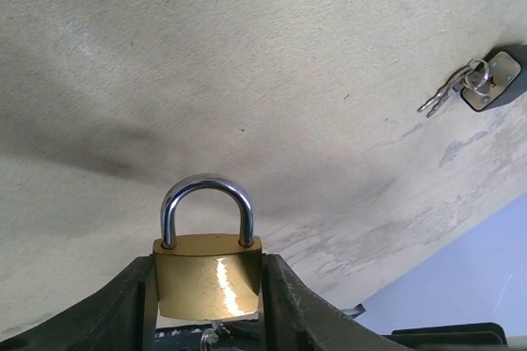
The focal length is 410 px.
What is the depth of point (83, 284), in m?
0.21
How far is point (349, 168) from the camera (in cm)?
24.4
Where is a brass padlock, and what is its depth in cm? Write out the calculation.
Location: (205, 263)
Edge pixels: (153, 247), (261, 247)
Span in pixels = 261 - 153 = 108 px
Actual span ≈ 3.7 cm
Depth = focal length × actual span / span in pixels = 410 × 3.7 / 108 = 14.0 cm
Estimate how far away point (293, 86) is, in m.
0.16
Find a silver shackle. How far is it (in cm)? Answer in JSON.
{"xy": [195, 183], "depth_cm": 12.3}
